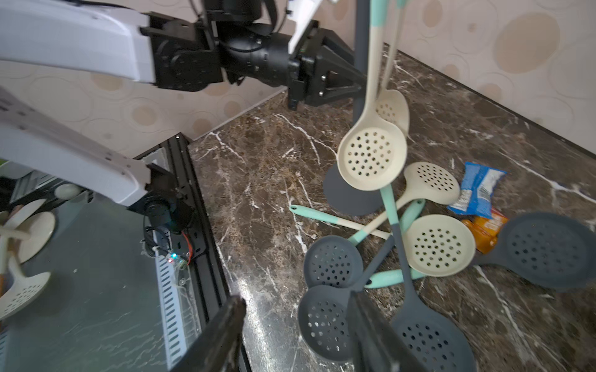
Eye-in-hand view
Please estimate the fingertips' distance from the grey perforated skimmer located at x=323, y=317. Answer: 26.7 centimeters
